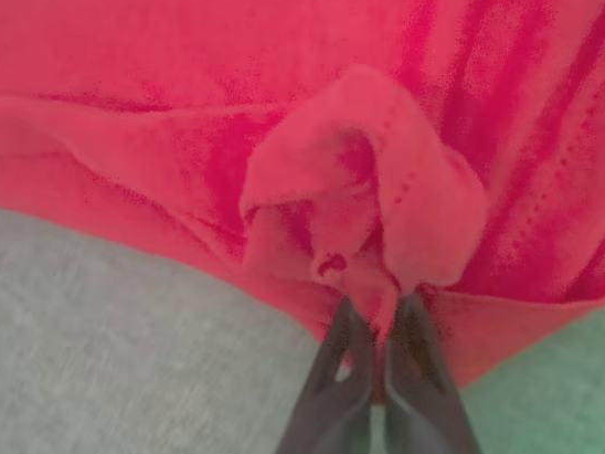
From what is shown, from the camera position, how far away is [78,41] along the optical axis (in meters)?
0.13

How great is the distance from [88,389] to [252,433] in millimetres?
43

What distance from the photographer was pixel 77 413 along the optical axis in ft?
0.46

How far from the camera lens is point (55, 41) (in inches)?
5.28

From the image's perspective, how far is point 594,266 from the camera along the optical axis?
90 millimetres

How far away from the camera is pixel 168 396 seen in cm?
13.3

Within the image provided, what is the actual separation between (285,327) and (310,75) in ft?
0.18

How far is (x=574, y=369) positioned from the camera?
10.7cm

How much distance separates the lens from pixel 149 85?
0.12 metres

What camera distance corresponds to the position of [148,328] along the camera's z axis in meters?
0.14

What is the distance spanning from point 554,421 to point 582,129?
0.06 meters

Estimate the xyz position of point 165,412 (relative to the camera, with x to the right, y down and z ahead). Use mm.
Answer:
(-32, 43, 133)

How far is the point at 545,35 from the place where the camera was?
0.09 m

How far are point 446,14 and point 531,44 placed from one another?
0.02 metres

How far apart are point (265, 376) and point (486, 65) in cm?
8.2

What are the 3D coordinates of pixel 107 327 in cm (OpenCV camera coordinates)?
(-4.7, 2.4, 13.8)

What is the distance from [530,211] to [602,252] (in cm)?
1.4

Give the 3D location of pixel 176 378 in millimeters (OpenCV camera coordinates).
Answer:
(-29, 35, 132)
